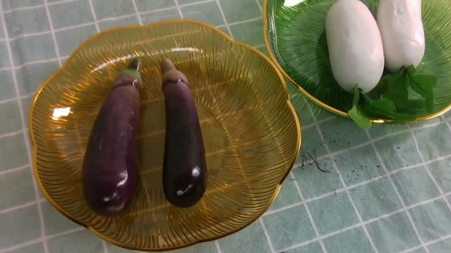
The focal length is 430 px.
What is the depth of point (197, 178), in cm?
38.8
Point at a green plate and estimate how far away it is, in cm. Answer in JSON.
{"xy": [295, 37], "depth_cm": 51.4}
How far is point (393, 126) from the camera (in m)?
0.48
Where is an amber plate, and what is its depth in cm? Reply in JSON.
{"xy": [237, 85], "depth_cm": 47.5}
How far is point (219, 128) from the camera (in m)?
0.46
